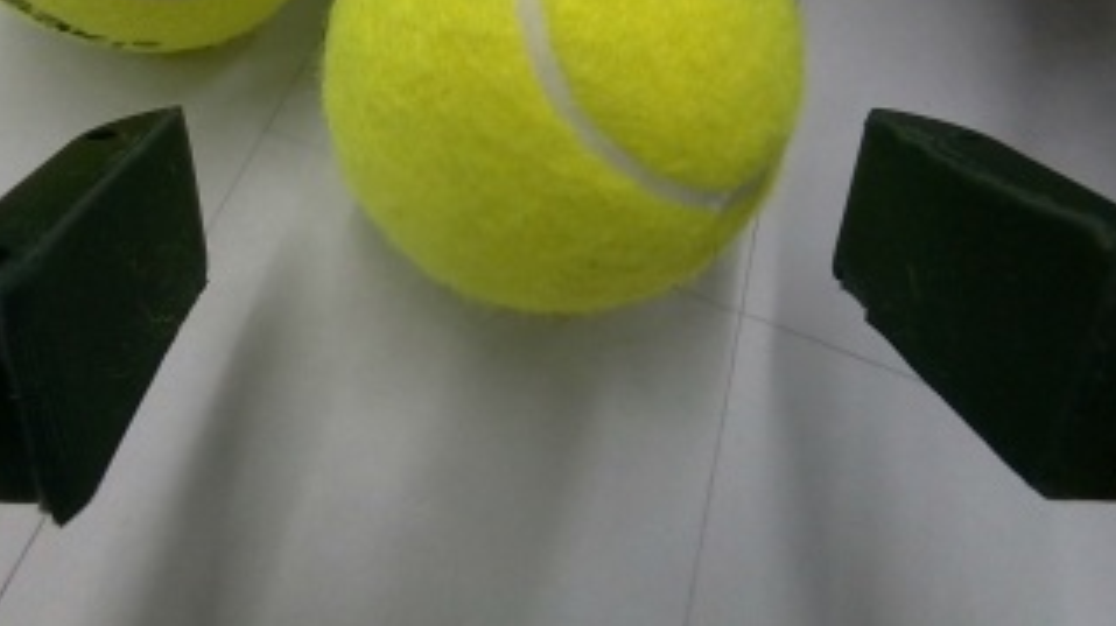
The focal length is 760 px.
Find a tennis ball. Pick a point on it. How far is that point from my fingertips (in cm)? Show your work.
Where the fingertips would meet: at (505, 180), depth ≈ 10.8 cm
Tennis ball: at (561, 57), depth ≈ 8.2 cm
Ahead = object depth - fingertip depth = 8.2 - 10.8 = -2.6 cm
Right of the fingertips ≈ 0.5 cm
Down from the fingertips ≈ -1.2 cm
Distance = √(ahead² + right² + down²) = √((-2.6)² + 0.5² + (-1.2)²) = 2.9 cm
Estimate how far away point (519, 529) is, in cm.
11.5
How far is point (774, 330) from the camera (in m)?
0.137
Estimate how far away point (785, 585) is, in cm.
11.8
